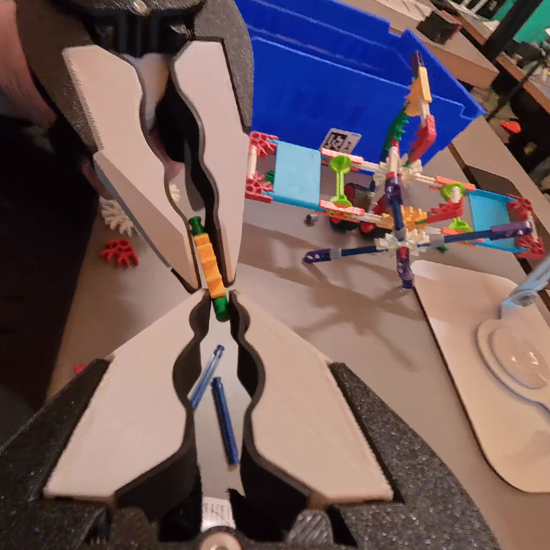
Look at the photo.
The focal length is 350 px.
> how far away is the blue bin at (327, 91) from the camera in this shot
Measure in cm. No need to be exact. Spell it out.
Thirty-nine centimetres.
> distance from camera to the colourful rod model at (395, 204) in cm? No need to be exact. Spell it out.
Twenty-six centimetres.
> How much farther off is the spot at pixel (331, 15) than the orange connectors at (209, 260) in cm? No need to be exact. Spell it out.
Thirty-nine centimetres.
